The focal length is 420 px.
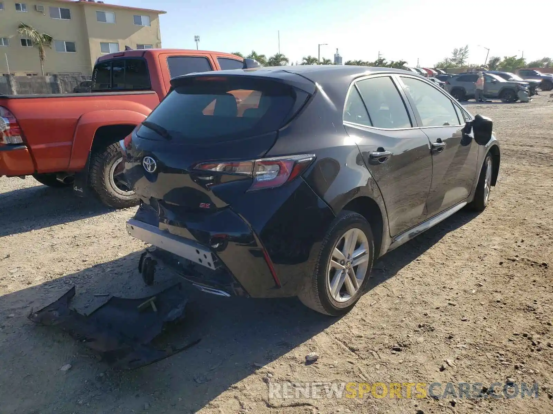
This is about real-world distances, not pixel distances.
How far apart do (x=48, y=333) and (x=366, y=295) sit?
243 centimetres

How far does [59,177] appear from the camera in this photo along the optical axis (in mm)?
5371

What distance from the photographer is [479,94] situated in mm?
25688

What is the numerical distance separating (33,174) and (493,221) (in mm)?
5412

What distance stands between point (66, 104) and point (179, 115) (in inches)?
100

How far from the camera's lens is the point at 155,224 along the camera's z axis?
2.97m

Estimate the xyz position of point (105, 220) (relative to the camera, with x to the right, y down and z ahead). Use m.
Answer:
(-2.13, 0.17, 5.29)

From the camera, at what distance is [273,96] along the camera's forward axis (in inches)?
111

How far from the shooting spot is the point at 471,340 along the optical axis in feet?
9.39

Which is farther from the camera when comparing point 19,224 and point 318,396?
point 19,224

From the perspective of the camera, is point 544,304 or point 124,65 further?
point 124,65

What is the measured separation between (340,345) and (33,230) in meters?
3.97

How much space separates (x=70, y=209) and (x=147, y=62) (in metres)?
2.34

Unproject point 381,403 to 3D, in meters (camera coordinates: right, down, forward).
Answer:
(0.58, 1.10, 2.36)

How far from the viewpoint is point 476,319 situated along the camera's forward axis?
10.2 ft

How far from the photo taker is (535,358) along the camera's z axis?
2668mm

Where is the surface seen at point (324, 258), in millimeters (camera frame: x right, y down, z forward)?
(318, 343, 2807)

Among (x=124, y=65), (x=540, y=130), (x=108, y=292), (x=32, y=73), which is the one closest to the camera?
(x=108, y=292)

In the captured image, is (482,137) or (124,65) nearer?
(482,137)

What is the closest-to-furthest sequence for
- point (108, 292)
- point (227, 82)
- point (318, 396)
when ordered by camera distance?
point (318, 396)
point (227, 82)
point (108, 292)

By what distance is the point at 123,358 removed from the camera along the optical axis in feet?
8.20

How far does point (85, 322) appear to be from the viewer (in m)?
2.87

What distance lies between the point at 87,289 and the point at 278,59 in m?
50.8
